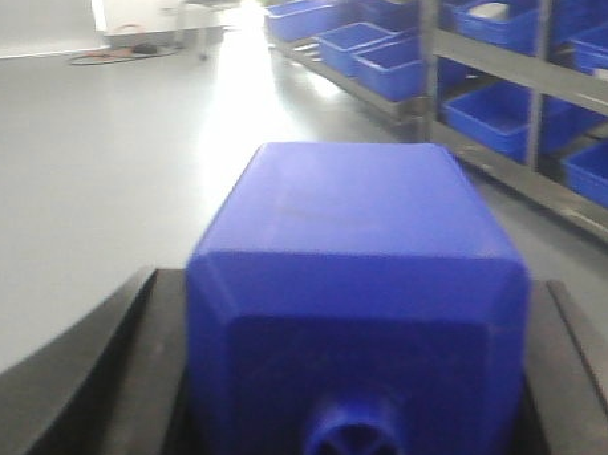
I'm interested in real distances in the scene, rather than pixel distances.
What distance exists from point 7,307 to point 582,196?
5.778ft

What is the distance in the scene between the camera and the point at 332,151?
119 millimetres

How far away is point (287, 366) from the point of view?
0.079m

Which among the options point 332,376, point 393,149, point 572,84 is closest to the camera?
point 332,376

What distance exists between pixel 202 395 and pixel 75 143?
10.928 ft

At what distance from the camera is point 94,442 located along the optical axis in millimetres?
78

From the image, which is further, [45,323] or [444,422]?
[45,323]

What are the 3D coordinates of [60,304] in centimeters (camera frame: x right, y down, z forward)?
(-72.0, 22.5, 202.1)

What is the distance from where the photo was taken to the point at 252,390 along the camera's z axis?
0.265 ft

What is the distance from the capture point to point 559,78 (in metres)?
1.865

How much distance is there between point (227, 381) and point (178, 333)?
0.017m

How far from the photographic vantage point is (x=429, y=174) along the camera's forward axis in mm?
103

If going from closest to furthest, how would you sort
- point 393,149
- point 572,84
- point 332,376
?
point 332,376 → point 393,149 → point 572,84

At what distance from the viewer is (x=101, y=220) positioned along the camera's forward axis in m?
2.494

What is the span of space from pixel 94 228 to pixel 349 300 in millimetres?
2482

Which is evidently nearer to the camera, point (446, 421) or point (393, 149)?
point (446, 421)

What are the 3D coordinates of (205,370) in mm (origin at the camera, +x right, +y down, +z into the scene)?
(-12, 17, 83)

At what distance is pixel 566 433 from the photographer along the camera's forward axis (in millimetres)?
76

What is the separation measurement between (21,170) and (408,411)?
310.4cm

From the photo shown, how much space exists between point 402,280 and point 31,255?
2.385m

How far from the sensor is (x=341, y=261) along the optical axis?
7.9 centimetres

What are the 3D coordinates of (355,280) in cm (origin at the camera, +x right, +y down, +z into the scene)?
(0.6, 0.6, 7.8)
